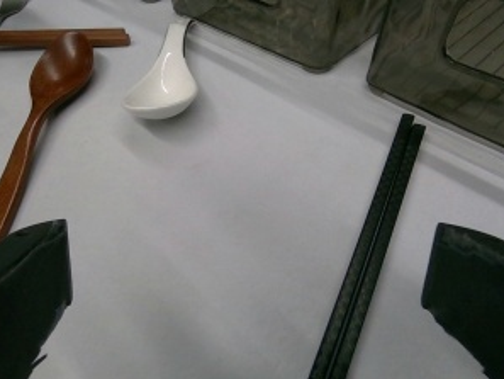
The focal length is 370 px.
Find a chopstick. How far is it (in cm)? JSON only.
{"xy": [330, 369], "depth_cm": 12.3}
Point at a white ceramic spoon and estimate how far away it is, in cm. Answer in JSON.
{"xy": [172, 94], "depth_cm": 21.1}
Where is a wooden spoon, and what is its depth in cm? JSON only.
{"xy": [65, 65], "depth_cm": 23.6}
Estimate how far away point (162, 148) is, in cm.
20.2
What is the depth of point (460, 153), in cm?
17.4
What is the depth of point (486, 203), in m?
0.16
